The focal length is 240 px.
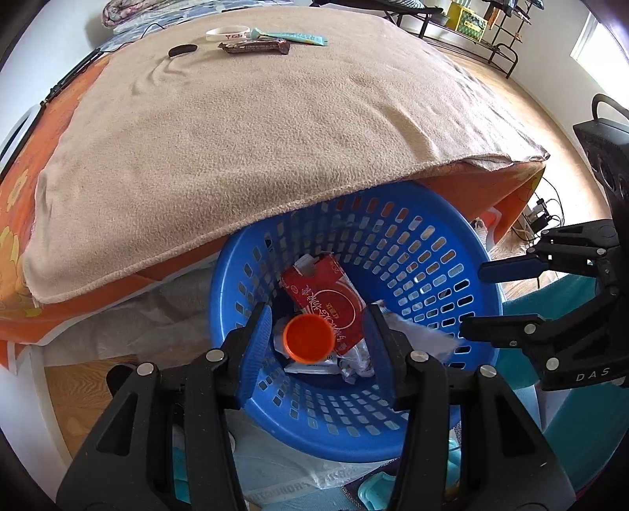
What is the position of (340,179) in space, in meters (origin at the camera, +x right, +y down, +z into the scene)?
(0.015, -0.040, 0.137)

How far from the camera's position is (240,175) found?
0.411 feet

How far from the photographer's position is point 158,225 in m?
0.115

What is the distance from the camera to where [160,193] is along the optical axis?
4.71 inches

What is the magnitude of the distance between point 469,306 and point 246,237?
0.220 metres

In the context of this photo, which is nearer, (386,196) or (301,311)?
(386,196)

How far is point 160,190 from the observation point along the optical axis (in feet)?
0.395

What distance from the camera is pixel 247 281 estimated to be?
0.214m

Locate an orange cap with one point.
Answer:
(310, 339)

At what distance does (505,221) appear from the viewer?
1.270 ft

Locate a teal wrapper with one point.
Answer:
[291, 36]

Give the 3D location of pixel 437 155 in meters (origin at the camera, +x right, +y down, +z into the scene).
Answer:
(0.090, -0.069, 0.154)

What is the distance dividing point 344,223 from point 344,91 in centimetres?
14.8

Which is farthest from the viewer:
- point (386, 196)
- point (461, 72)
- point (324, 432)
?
point (461, 72)

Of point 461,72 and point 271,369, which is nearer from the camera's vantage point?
point 271,369

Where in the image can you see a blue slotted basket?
[477, 275]

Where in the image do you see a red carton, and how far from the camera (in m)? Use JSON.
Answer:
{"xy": [326, 302], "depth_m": 0.318}

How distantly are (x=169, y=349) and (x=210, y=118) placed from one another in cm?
37.7

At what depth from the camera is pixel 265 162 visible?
0.134 meters

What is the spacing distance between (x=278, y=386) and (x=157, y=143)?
0.768 feet

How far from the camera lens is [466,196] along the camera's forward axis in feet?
0.887

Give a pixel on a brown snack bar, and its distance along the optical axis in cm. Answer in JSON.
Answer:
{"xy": [256, 48], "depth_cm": 19.3}

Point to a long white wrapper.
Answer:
(425, 334)
